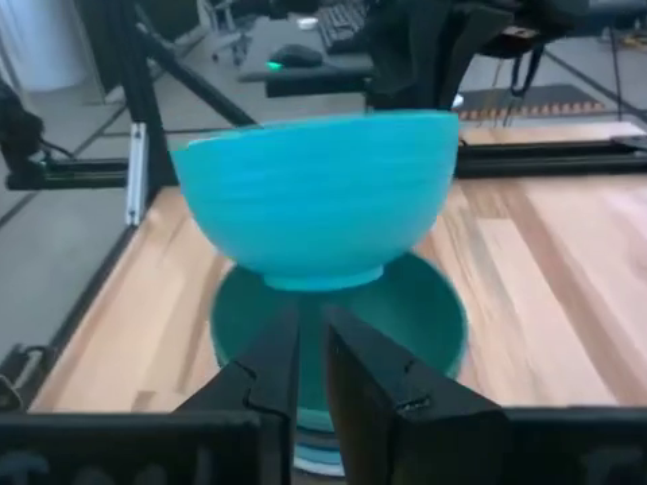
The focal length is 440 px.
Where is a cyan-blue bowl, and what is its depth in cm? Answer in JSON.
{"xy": [316, 193], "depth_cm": 16.5}
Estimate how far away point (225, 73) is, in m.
3.73
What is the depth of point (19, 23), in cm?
361.3
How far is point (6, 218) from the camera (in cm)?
235.1
